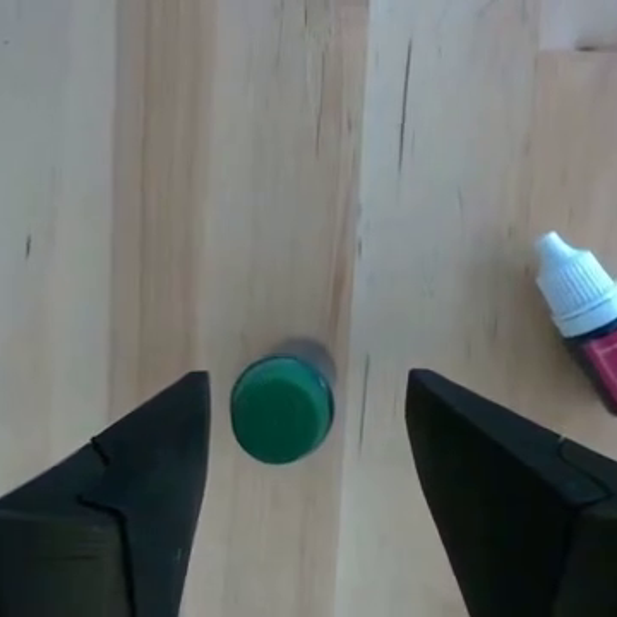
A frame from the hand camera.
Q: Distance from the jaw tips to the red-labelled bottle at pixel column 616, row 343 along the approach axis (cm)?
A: 2.2 cm
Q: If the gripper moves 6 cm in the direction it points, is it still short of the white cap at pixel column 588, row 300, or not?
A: no
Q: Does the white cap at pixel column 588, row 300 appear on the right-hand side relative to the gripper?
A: yes
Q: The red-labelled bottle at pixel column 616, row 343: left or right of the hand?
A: right
